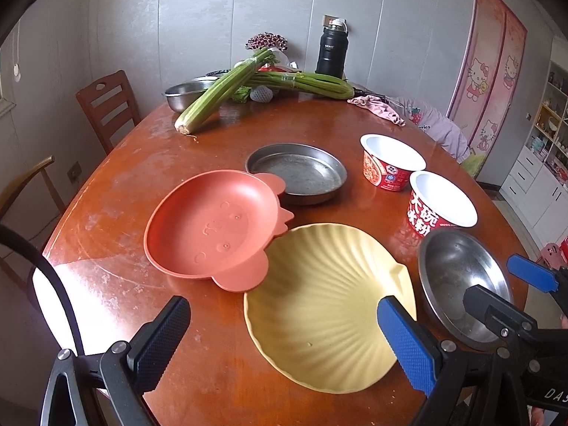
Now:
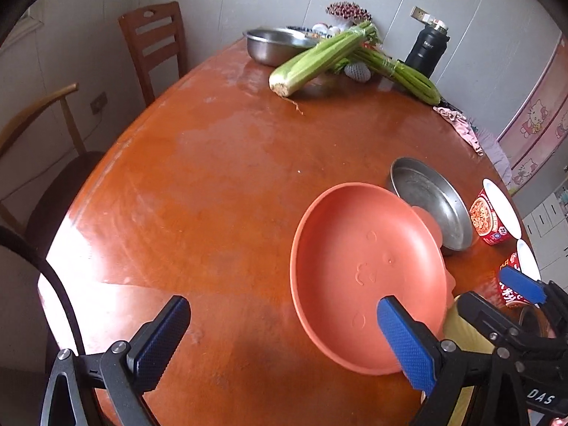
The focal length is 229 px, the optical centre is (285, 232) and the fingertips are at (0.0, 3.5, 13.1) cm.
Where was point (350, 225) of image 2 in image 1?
[205, 201]
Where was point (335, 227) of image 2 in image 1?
[192, 206]
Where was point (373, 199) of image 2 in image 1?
[224, 179]
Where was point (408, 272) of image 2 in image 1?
[250, 220]
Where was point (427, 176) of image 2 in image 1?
[300, 153]
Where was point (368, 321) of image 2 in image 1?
[208, 255]
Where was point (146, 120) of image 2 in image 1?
[96, 174]
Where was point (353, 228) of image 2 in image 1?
[207, 203]
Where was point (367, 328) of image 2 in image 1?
[207, 260]
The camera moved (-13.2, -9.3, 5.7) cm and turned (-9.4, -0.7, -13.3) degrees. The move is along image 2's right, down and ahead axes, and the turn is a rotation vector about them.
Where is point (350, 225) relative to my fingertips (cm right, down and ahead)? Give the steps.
Match in image 1: (205, 201)
Lens distortion: small
Corrected for the turn = (205, 201) rotated by (9.4, 0.7, 13.3) degrees = (219, 144)
Parallax in x = 219 - 350 = -131 px
Pixels from centre = 219 - 285 = -66 px
Depth = (focal length · move right - pixels from centre · move ahead) / parallax = (229 · (-13.2) - (-66) · 5.7) / (-131) = (-3022.8 - (-376.2)) / (-131) = -2646.6 / (-131) = 20.2 cm
Right of the camera ≈ 5.9 cm
Down from the camera ≈ -0.7 cm
From the fingertips = (right, down, depth) - fingertips = (5.9, -0.7, 20.2) - (0.0, 3.5, 13.1) = (5.9, -4.2, 7.1) cm
Is that point where the fingertips would close? no
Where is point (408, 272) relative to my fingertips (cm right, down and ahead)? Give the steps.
Match in image 1: (250, 220)
Lens distortion: too large to triangulate
Estimated depth ≈ 17.9 cm
Right of the camera ≈ 10.9 cm
Down from the camera ≈ 3.5 cm
From the fingertips = (right, down, depth) - fingertips = (10.9, 3.5, 17.9) - (0.0, 3.5, 13.1) = (10.9, 0.0, 4.8) cm
Is that point where the fingertips would close? no
